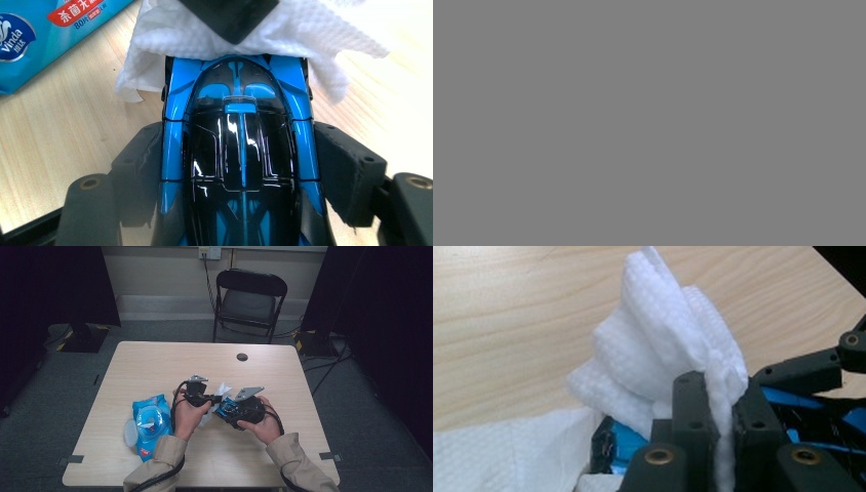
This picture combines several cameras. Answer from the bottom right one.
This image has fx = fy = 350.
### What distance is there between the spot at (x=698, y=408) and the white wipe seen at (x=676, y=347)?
2.5 cm.

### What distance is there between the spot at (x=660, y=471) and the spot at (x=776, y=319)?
26.8 cm.

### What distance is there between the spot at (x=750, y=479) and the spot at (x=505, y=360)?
16.0 cm.

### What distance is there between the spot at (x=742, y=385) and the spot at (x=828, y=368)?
7.1 cm.

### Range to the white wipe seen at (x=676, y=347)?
10.2 cm.

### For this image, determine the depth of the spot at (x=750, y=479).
7.5 cm.

